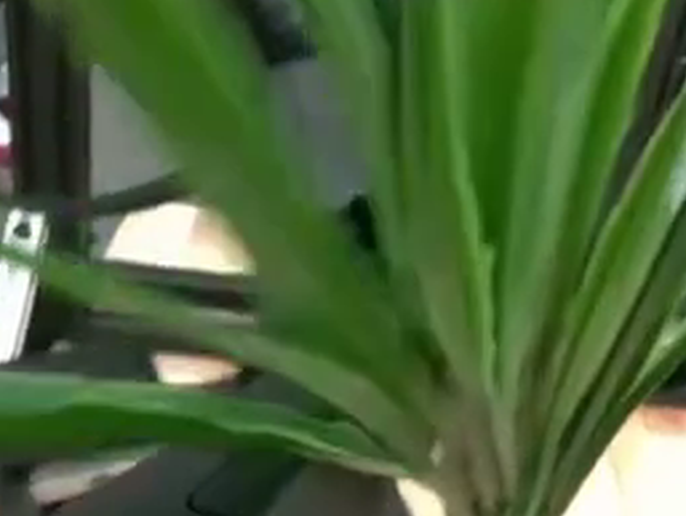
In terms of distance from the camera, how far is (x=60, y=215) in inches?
22.09

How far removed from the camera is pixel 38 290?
577 mm

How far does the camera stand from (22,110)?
20.61 inches

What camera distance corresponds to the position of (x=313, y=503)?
74 mm

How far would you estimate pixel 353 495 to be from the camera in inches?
3.39

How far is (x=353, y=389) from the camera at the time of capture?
0.284 ft

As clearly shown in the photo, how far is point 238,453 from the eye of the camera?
0.073 meters

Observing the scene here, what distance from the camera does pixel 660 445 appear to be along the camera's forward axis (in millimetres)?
590

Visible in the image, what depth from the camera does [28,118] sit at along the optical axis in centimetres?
52.6
